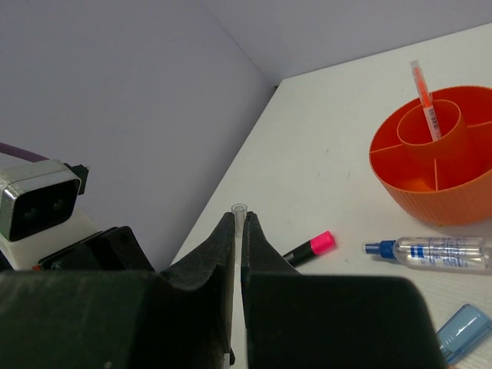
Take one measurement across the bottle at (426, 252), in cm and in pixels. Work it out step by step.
True size ≈ 3.5 cm
Endpoints: (425, 268), (427, 237)
Size in pixels = √((427 − 425)² + (268 − 237)²) = 31 px
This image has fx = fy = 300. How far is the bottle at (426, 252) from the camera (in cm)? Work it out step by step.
Distance = focal length × true size ÷ size in pixels = 300 × 3.5 ÷ 31 = 33.9 cm
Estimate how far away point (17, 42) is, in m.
0.555
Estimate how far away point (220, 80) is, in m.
0.834
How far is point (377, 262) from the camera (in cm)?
39.2
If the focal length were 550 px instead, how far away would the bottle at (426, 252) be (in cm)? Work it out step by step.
Distance = focal length × true size ÷ size in pixels = 550 × 3.5 ÷ 31 = 62.1 cm
